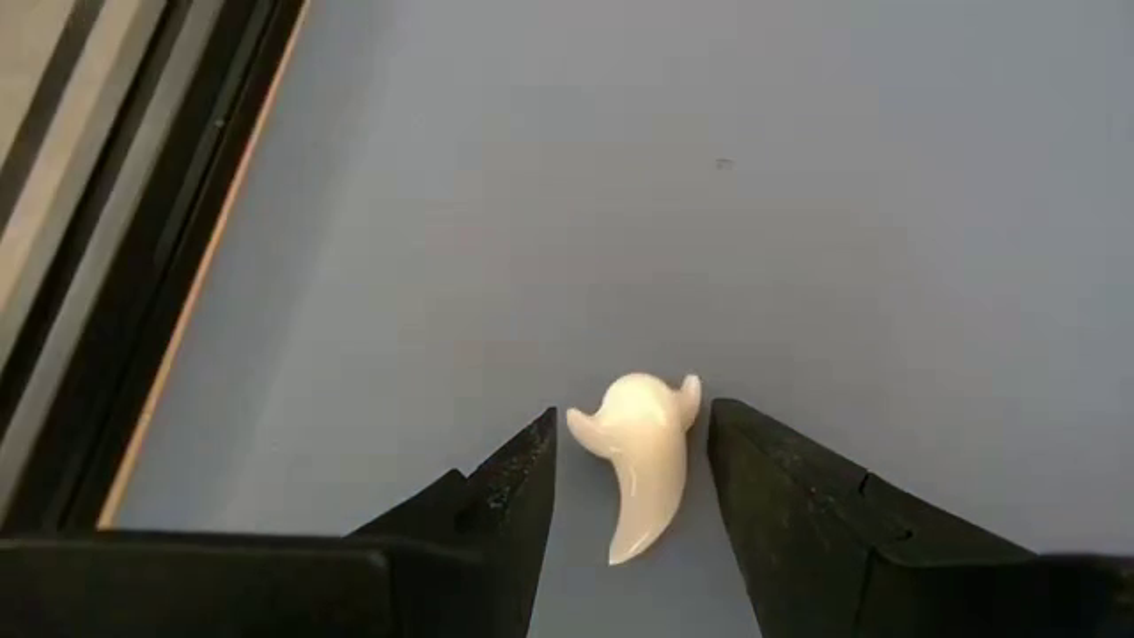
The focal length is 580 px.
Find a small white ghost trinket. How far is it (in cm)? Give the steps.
Position in the image: (642, 451)
Endpoints: (625, 376), (671, 524)
Size in the image = sqrt((671 - 625)^2 + (524 - 376)^2) = 155 px
Physical size: about 2.7 cm
Depth = focal length * physical size / size in the image = 580 * 2.7 / 155 = 10.1 cm
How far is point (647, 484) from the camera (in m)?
0.098
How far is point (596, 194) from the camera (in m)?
0.119
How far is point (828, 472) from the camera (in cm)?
7.3
